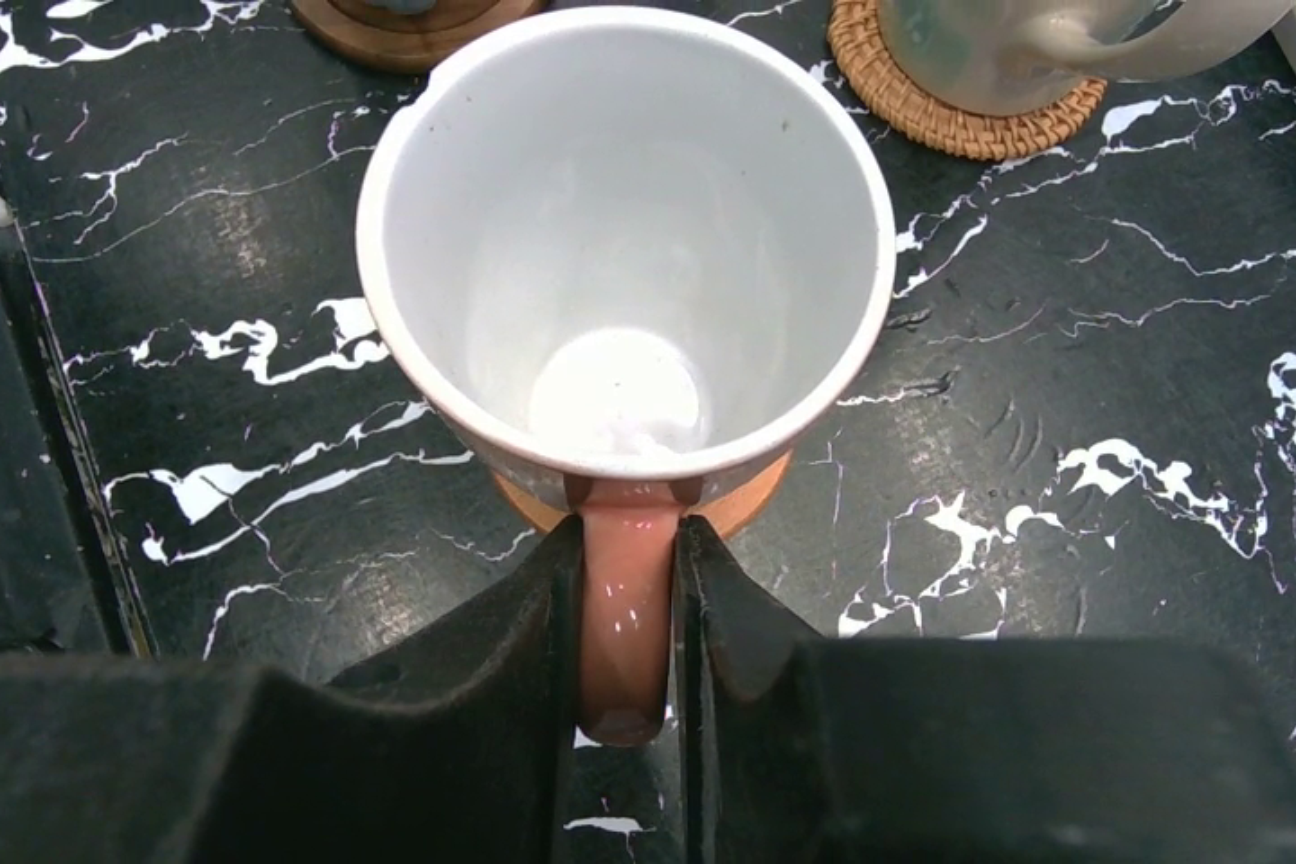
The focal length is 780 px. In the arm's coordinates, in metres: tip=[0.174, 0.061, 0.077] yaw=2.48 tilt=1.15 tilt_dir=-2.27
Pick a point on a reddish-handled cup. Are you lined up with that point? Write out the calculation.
Reddish-handled cup: at (625, 288)
Going straight down, the gripper lands at: (628, 532)
Offset right in the picture ~ 0.000 m
Offset up in the picture ~ 0.053 m
Picture right, in the arm's axes = (cos(yaw), sin(yaw)) = (cos(2.48), sin(2.48)) = (-0.789, 0.614)
Picture up, in the arm's axes = (-sin(yaw), cos(yaw)) = (-0.614, -0.789)
Move = offset right * picture right + offset up * picture up = 0.000 * (-0.789, 0.614) + 0.053 * (-0.614, -0.789) = (-0.033, -0.042) m
Goal = tip + move = (0.174, 0.061) + (-0.033, -0.042) = (0.141, 0.019) m
Distance to move = sqrt((-0.033)**2 + (-0.042)**2) = 0.053 m
Lined up (within 0.02 m)? 0.053 >= 0.02, so no
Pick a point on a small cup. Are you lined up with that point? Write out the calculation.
Small cup: at (625, 234)
Going straight down, the gripper lands at: (628, 532)
Offset right in the picture ~ 0.000 m
Offset up in the picture ~ 0.061 m
Picture right, in the arm's axes = (cos(yaw), sin(yaw)) = (cos(2.48), sin(2.48)) = (-0.789, 0.614)
Picture up, in the arm's axes = (-sin(yaw), cos(yaw)) = (-0.614, -0.789)
Move = offset right * picture right + offset up * picture up = 0.000 * (-0.789, 0.614) + 0.061 * (-0.614, -0.789) = (-0.037, -0.048) m
Goal = tip + move = (0.174, 0.061) + (-0.037, -0.048) = (0.137, 0.013) m
Distance to move = sqrt((-0.037)**2 + (-0.048)**2) = 0.061 m
Lined up (within 0.02 m)? 0.061 >= 0.02, so no
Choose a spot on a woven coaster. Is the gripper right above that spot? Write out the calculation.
Woven coaster: at (940, 112)
Going straight down, the gripper lands at: (628, 532)
Offset right in the picture ~ 0.103 m
Offset up in the picture ~ 0.145 m
Picture right, in the arm's axes = (cos(yaw), sin(yaw)) = (cos(2.48), sin(2.48)) = (-0.789, 0.614)
Picture up, in the arm's axes = (-sin(yaw), cos(yaw)) = (-0.614, -0.789)
Move = offset right * picture right + offset up * picture up = 0.103 * (-0.789, 0.614) + 0.145 * (-0.614, -0.789) = (-0.170, -0.051) m
Goal = tip + move = (0.174, 0.061) + (-0.170, -0.051) = (0.004, 0.010) m
Distance to move = sqrt((-0.170)**2 + (-0.051)**2) = 0.177 m
Lined up (within 0.02 m)? 0.177 >= 0.02, so no
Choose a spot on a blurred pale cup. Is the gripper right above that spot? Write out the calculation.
Blurred pale cup: at (1021, 36)
Going straight down, the gripper lands at: (628, 532)
Offset right in the picture ~ 0.109 m
Offset up in the picture ~ 0.139 m
Picture right, in the arm's axes = (cos(yaw), sin(yaw)) = (cos(2.48), sin(2.48)) = (-0.789, 0.614)
Picture up, in the arm's axes = (-sin(yaw), cos(yaw)) = (-0.614, -0.789)
Move = offset right * picture right + offset up * picture up = 0.109 * (-0.789, 0.614) + 0.139 * (-0.614, -0.789) = (-0.171, -0.043) m
Goal = tip + move = (0.174, 0.061) + (-0.171, -0.043) = (0.003, 0.018) m
Distance to move = sqrt((-0.171)**2 + (-0.043)**2) = 0.176 m
Lined up (within 0.02 m)? 0.176 >= 0.02, so no
